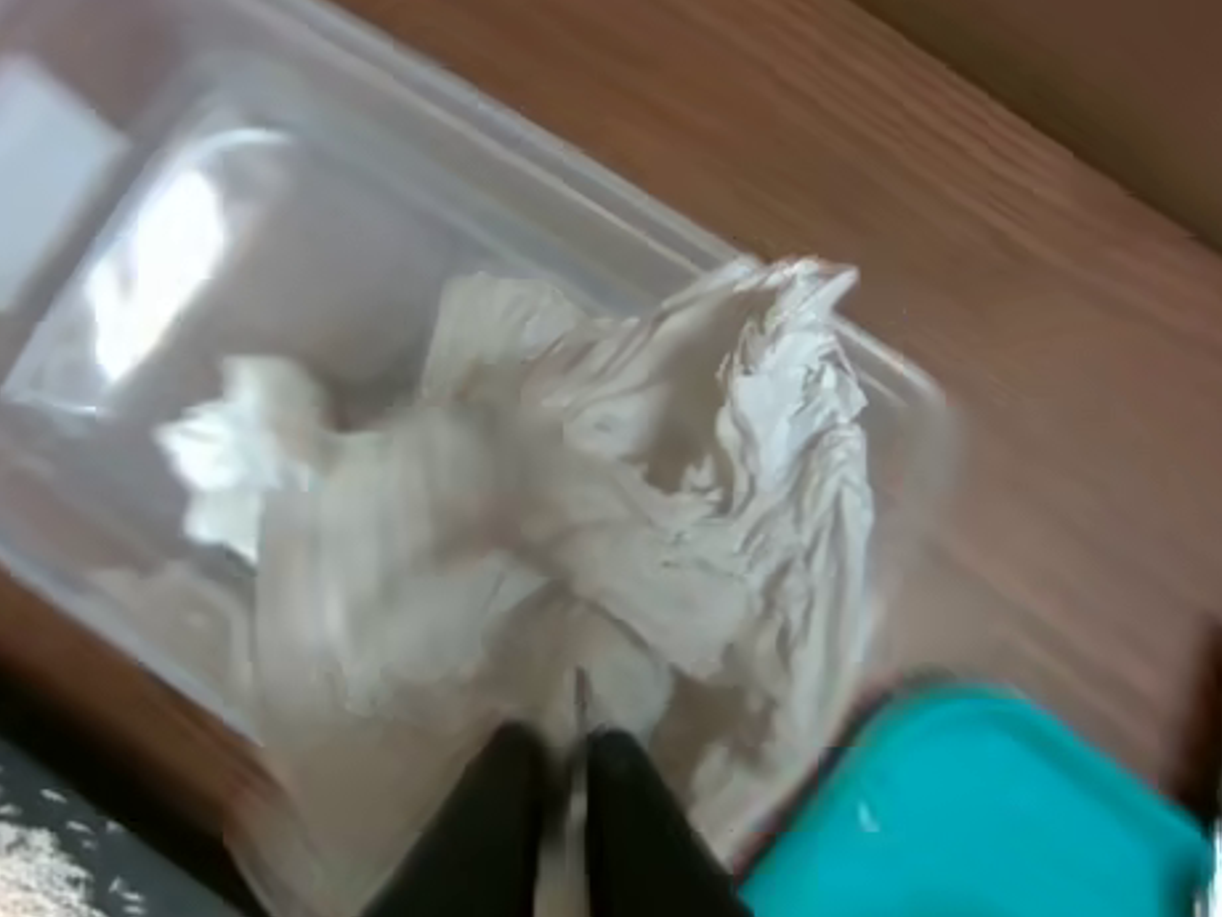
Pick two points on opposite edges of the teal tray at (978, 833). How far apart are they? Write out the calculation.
Physical span ≈ 13.7 cm
Opposite edges: (800, 812), (1180, 812)
Apparent span = 1180 - 800 = 380 px
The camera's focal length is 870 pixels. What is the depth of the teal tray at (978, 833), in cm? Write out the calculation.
Depth = focal length · physical span / apparent span = 870 · 13.7 / 380 = 31.4 cm
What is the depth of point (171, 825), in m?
0.335
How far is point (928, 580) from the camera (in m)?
0.340
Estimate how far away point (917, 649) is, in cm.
33.7
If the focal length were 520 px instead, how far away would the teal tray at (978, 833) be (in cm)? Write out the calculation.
Depth = focal length · physical span / apparent span = 520 · 13.7 / 380 = 18.7 cm
